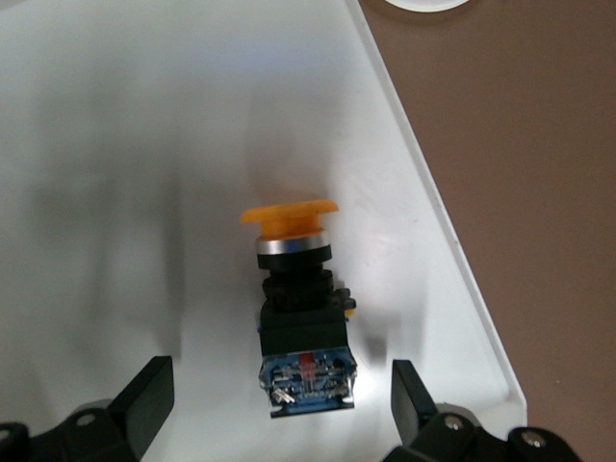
[request] how far is the button at (296, 308) away from the gripper tips
[reply] roughly 3.9cm
